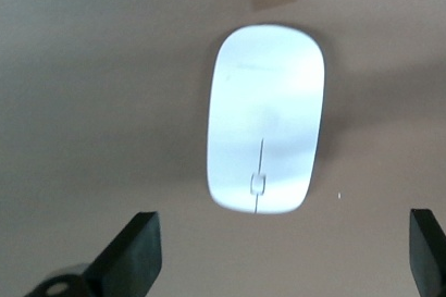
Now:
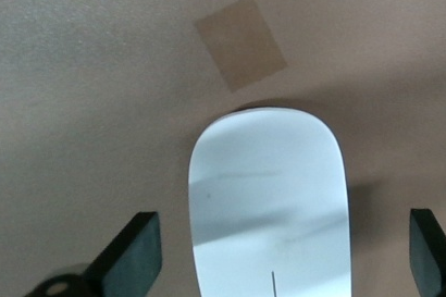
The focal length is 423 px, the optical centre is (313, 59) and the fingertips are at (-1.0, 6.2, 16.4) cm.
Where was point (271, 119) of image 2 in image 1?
[280, 34]
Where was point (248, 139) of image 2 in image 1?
[261, 44]
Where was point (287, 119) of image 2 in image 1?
[291, 36]
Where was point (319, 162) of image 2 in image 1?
[309, 69]
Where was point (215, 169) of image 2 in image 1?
[235, 61]
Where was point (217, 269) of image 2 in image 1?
[223, 132]
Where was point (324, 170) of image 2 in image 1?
[311, 75]
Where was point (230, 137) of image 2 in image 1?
[248, 41]
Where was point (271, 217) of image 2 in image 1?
[269, 101]
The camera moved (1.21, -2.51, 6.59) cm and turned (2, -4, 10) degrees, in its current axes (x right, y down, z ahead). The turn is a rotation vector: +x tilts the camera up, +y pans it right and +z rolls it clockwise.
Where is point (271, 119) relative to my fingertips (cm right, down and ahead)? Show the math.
Match in image 1: (280, 34)
Lens distortion: small
Corrected for the turn = (280, 34) rotated by (-2, 4, -10) degrees = (307, 52)
Parallax in y = 52 - 119 = -67 px
Pixels from centre = 52 - 59 = -7 px
Depth = (focal length * move down - pixels from centre * move ahead) / parallax = (423 * (-2.51) - (-7) * 6.59) / (-67) = (-1061.73 - (-46.13)) / (-67) = -1015.6 / (-67) = 15.2 cm
Right of the camera = (x - centre x) * depth / focal length = (271 - 313) * 15.2 / 423 = -1.5 cm
Down from the camera = (y - centre y) * depth / focal length = (119 - 59) * 15.2 / 423 = 2.2 cm
Offset = (right, down, depth) - fingertips = (-1.5, 2.2, 15.2) - (-1.0, 6.2, 16.4) = (-0.5, -4.0, -1.2) cm
If I closed now, would that point be between the fingertips? no
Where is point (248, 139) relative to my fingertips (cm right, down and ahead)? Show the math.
Match in image 1: (261, 44)
Lens distortion: small
Corrected for the turn = (261, 44) rotated by (-2, 4, -10) degrees = (290, 65)
Parallax in y = 65 - 139 = -74 px
Pixels from centre = 65 - 59 = 6 px
Depth = (focal length * move down - pixels from centre * move ahead) / parallax = (423 * (-2.51) - 6 * 6.59) / (-74) = (-1061.73 - 39.54) / (-74) = -1101.27 / (-74) = 14.9 cm
Right of the camera = (x - centre x) * depth / focal length = (248 - 313) * 14.9 / 423 = -2.3 cm
Down from the camera = (y - centre y) * depth / focal length = (139 - 59) * 14.9 / 423 = 2.8 cm
Offset = (right, down, depth) - fingertips = (-2.3, 2.8, 14.9) - (-1.0, 6.2, 16.4) = (-1.3, -3.4, -1.5) cm
If I closed now, would that point be between the fingertips? no
